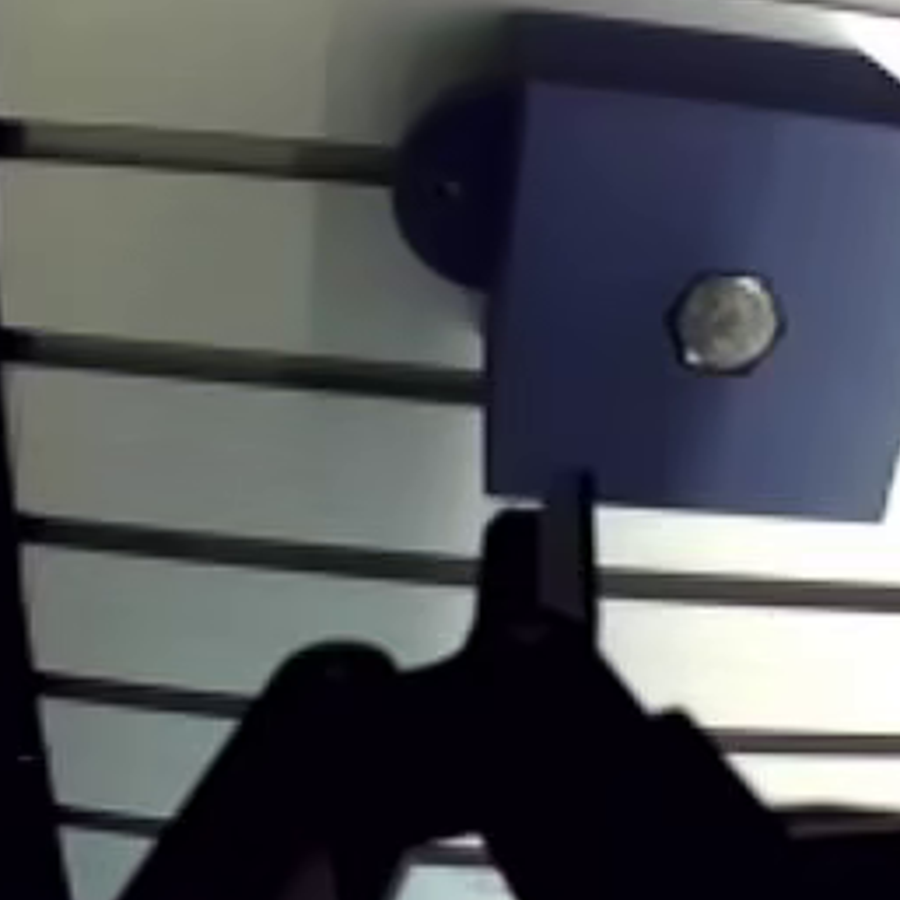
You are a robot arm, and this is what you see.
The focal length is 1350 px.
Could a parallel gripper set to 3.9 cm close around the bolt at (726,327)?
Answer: Yep
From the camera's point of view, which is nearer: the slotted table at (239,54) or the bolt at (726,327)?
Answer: bolt
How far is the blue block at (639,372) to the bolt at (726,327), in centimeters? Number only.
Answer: 1.7
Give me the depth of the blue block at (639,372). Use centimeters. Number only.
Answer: 22.9
